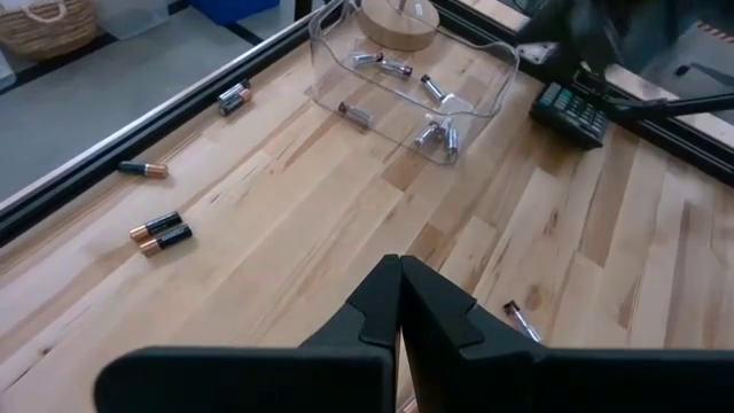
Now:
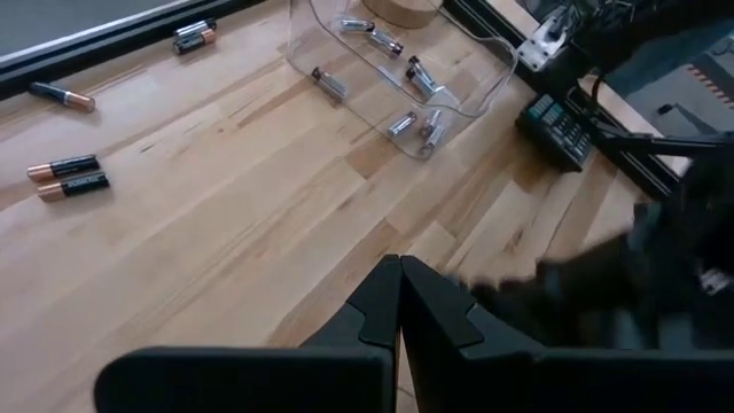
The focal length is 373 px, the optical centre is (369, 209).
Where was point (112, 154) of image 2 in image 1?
[189, 208]
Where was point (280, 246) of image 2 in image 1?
[341, 261]
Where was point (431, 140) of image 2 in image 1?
[453, 145]
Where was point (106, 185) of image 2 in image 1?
[190, 234]
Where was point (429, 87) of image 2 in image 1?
[443, 99]
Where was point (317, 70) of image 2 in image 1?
[342, 104]
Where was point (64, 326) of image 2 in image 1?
hidden
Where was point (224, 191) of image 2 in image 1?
[284, 222]
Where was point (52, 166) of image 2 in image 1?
[147, 226]
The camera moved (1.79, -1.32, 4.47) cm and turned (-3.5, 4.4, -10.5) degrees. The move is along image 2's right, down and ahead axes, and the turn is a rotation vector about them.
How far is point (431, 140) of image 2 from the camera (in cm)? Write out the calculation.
Same point in image 1: (453, 145)
Lens distortion: small
Corrected for the turn = (453, 145) rotated by (3.5, -4.4, 10.5) degrees = (436, 136)
Shift in x = 436 - 431 = 5 px, too small to triangulate
Estimated depth ≈ 49.3 cm
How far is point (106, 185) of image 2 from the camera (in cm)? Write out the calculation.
Same point in image 1: (190, 234)
Lens distortion: small
Corrected for the turn = (190, 234) rotated by (3.5, -4.4, 10.5) degrees = (154, 175)
Shift in x = 154 - 106 = 48 px
Pixels from centre = 154 - 369 = -215 px
Depth = (focal length * move right - pixels from centre * move ahead) / shift = (373 * 1.79 - (-215) * 4.47) / 48 = (667.67 - (-961.05)) / 48 = 1628.72 / 48 = 33.9 cm
